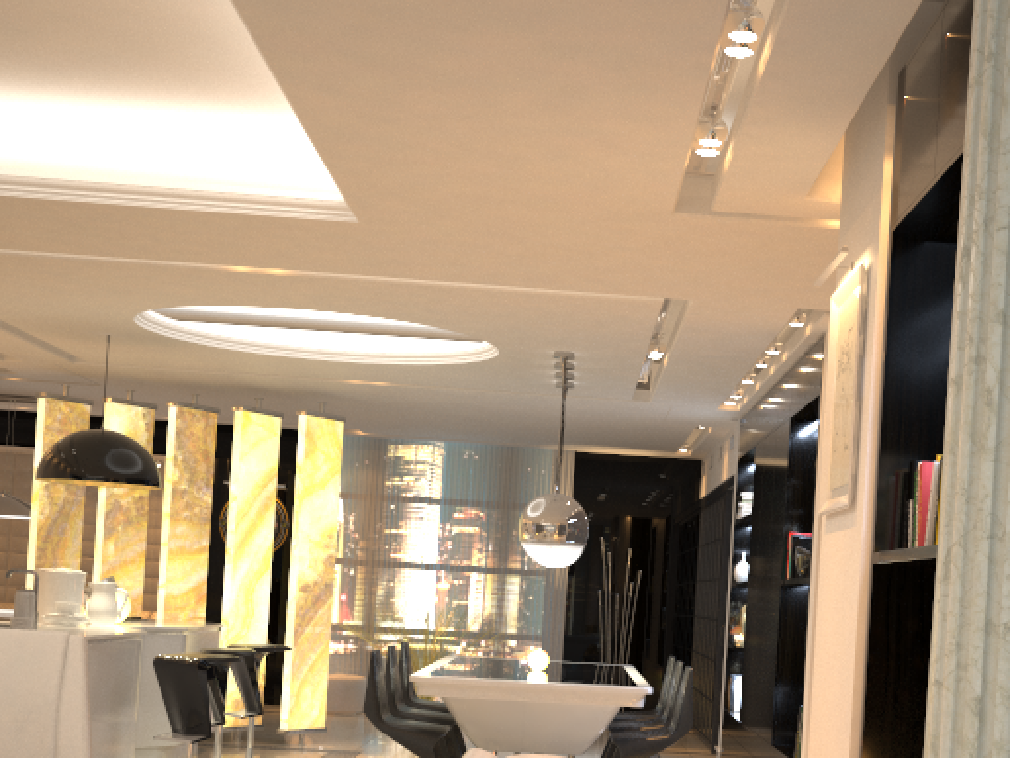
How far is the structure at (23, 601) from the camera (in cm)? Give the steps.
Edge pixels: (21, 568), (24, 628)
Actual size ~ 31.5 cm
Size in pixels = sqrt((24 - 21)**2 + (628 - 568)**2) = 60 px
Focal length ~ 1740 px
Distance from the camera = focal length * actual size / size in pixels = 1740 * 31.5 / 60 = 913.5 cm
